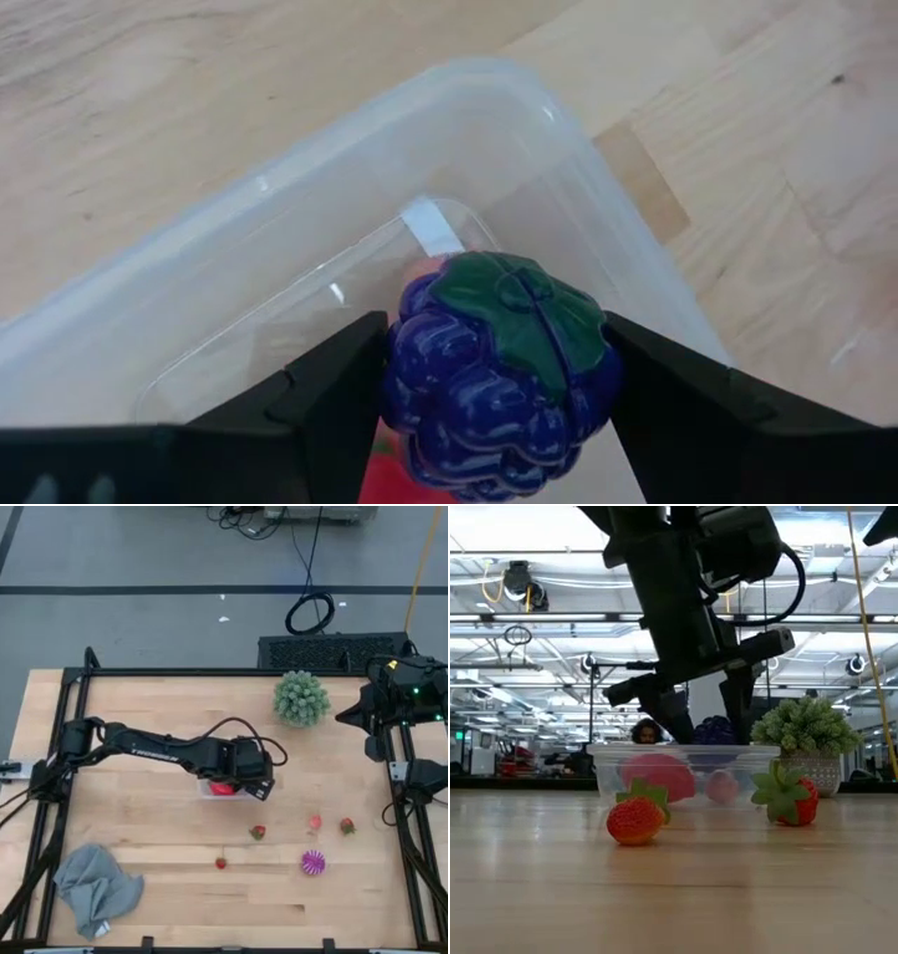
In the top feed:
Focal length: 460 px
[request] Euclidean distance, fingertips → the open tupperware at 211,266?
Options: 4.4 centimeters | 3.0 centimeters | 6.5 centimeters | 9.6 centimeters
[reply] 9.6 centimeters
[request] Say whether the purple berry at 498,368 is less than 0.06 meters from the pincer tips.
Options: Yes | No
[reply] Yes
